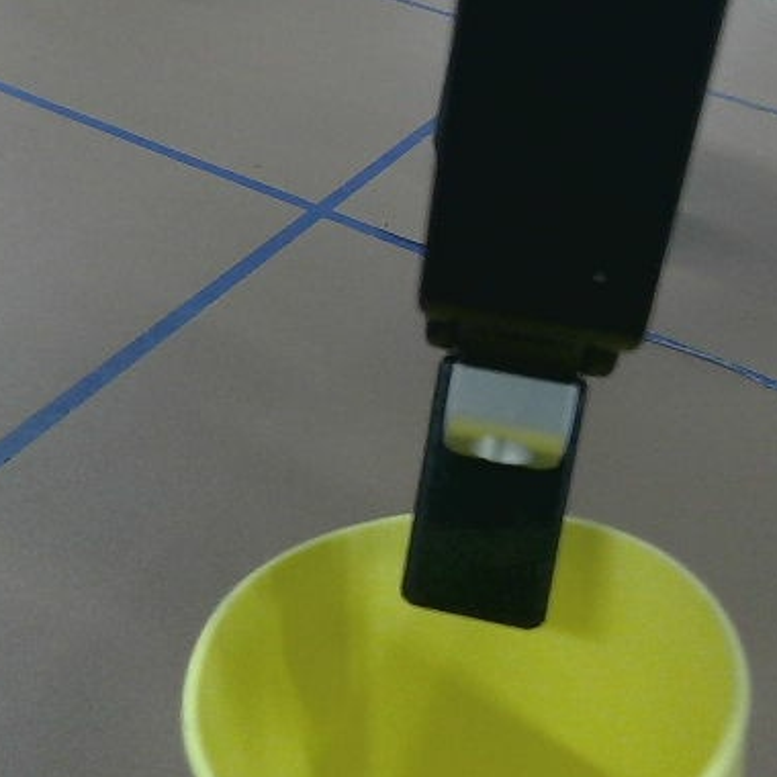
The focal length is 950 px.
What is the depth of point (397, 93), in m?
0.711
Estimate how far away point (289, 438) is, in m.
0.391
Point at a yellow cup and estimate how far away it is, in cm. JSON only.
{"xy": [322, 679], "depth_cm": 14.9}
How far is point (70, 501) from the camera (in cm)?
34.7
